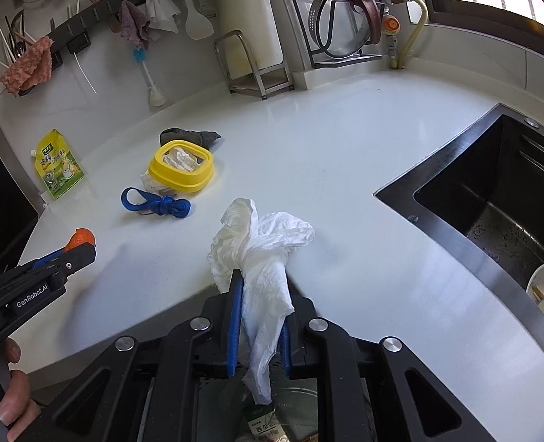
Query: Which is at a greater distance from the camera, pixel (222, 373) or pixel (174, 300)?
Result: Pixel (174, 300)
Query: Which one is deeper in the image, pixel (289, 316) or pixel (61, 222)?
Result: Pixel (61, 222)
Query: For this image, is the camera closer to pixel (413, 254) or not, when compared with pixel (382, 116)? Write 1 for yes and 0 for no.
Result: 1
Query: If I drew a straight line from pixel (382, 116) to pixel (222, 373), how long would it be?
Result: 34.2 centimetres
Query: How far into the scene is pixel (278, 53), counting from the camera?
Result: 35.1 centimetres
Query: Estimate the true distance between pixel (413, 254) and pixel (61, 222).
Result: 54.8 centimetres
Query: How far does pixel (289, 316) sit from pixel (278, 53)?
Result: 42.3 centimetres
